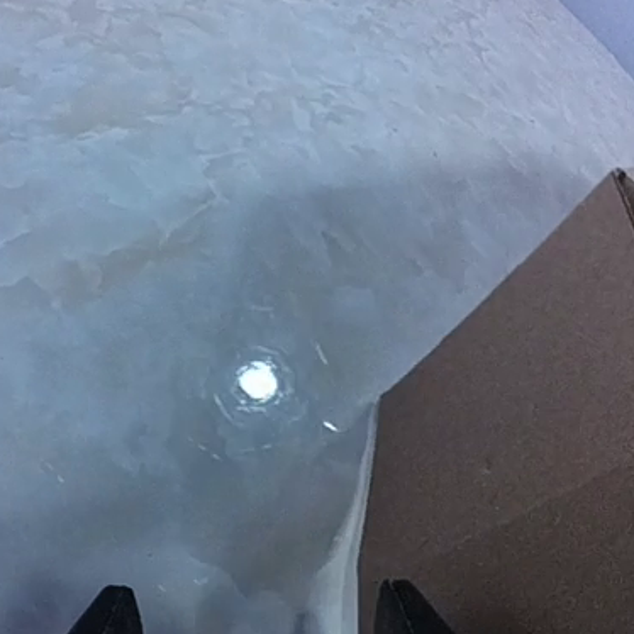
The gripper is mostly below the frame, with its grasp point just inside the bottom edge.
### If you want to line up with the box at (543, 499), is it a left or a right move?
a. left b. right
b

